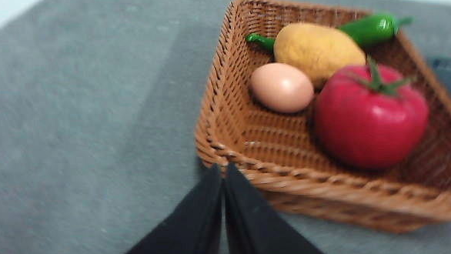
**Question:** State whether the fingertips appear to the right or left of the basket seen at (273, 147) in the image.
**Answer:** left

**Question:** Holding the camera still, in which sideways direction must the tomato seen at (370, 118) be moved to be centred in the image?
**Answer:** left

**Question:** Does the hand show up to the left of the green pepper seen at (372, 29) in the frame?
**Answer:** yes

